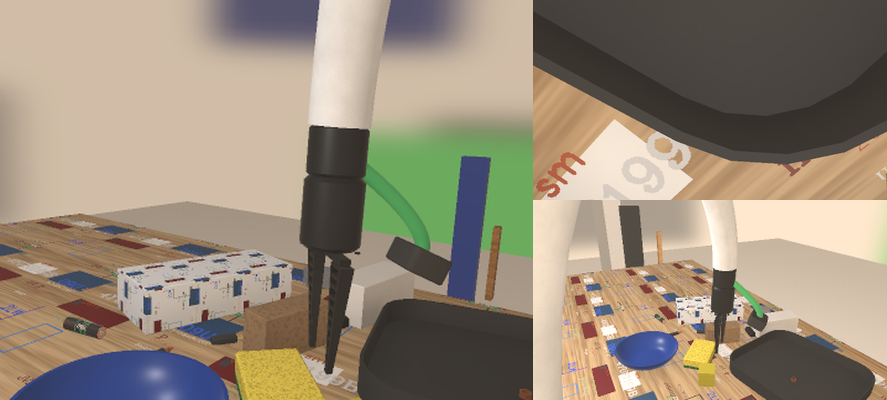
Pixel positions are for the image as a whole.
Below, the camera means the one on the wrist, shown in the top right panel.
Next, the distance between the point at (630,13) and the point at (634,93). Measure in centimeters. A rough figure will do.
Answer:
The direct distance between the point at (630,13) and the point at (634,93) works out to 3 centimeters.
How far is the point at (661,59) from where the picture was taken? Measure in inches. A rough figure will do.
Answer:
Looking through the camera, the point at (661,59) is about 4 inches away.
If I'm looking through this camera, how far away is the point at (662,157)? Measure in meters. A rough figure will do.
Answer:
The point at (662,157) lies at roughly 0.12 meters from the camera.
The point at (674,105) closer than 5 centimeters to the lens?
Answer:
no
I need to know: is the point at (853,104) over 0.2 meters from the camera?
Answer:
no
